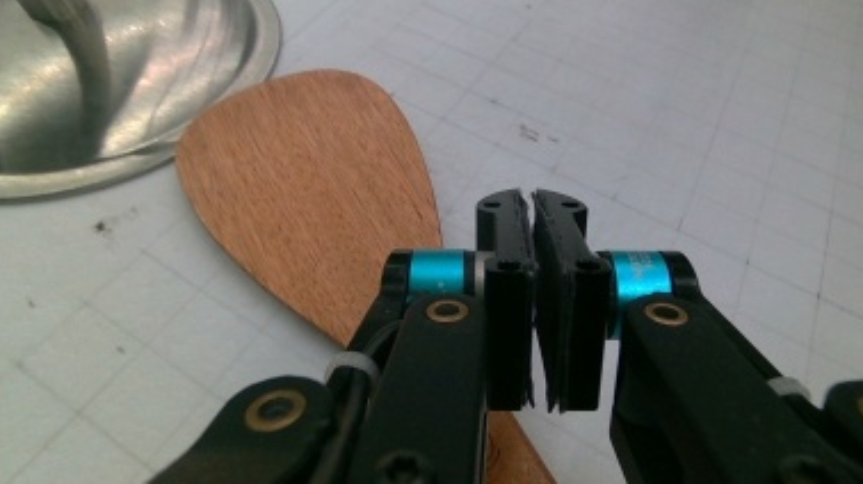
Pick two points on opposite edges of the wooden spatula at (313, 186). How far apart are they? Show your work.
True size ≈ 7.6 cm
Endpoints: (240, 262), (393, 105)
Apparent size = √((393 − 240)² + (262 − 105)²) = 219 px
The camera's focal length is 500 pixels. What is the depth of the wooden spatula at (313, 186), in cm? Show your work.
Depth = focal length × true size ÷ apparent size = 500 × 7.6 ÷ 219 = 17.4 cm
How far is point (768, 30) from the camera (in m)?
0.25
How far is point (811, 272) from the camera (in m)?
0.17
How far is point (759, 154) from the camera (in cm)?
19.6
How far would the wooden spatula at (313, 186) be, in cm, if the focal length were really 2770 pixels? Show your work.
Depth = focal length × true size ÷ apparent size = 2770 × 7.6 ÷ 219 = 96.1 cm
